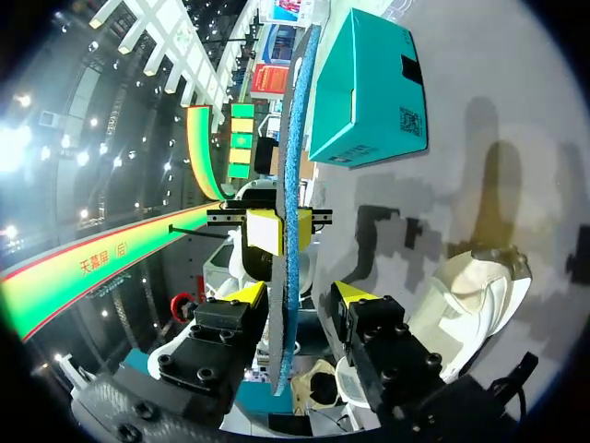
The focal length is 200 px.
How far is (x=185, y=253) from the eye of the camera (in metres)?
6.963

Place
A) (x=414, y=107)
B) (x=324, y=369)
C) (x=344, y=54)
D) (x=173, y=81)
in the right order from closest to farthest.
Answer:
(x=414, y=107) → (x=344, y=54) → (x=324, y=369) → (x=173, y=81)

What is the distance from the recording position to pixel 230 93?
6.819 metres

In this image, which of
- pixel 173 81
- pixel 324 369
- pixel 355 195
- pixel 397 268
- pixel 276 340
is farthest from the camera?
pixel 173 81

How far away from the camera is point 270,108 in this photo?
6780mm

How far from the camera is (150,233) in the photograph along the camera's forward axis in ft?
17.095

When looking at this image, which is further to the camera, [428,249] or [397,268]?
[397,268]

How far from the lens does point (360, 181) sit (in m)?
0.529

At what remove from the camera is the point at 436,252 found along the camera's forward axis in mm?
232

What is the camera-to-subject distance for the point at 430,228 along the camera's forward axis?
253 millimetres

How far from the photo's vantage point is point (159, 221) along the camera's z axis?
5.615 meters

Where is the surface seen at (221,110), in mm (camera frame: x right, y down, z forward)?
(-3145, -4145, 6743)

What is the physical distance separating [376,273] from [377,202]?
163 mm

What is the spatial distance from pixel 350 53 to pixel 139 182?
6.540 metres

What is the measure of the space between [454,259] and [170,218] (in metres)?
7.875

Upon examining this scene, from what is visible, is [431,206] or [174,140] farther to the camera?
[174,140]

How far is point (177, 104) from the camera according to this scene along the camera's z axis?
5296 mm

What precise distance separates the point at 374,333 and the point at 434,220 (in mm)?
253

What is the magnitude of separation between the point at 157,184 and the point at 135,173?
1114 mm

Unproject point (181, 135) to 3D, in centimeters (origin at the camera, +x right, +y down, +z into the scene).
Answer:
(-444.9, -290.8, 600.3)

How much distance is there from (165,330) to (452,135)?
366.62 inches

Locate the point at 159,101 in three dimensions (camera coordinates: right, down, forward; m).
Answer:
(-4.553, -3.616, 4.364)
